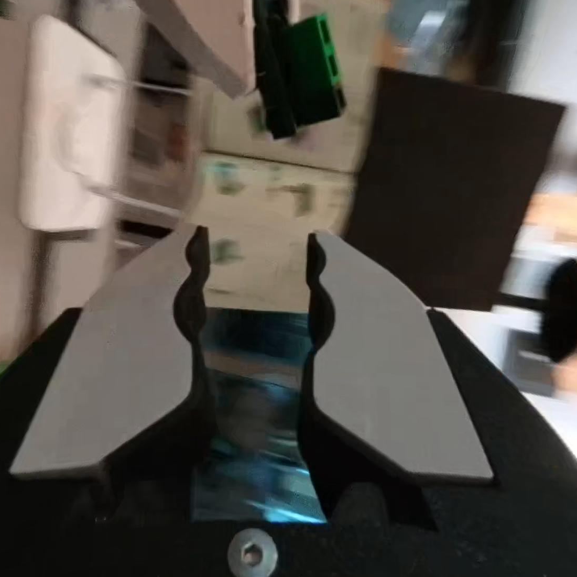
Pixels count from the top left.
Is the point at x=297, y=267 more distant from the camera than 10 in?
Yes.
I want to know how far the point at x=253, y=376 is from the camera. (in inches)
159 in.
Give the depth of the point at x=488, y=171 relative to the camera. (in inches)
21 in.
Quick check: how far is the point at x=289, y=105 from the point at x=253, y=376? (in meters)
4.04 m.
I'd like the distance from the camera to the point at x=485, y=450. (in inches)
3 in.
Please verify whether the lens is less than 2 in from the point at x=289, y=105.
No.
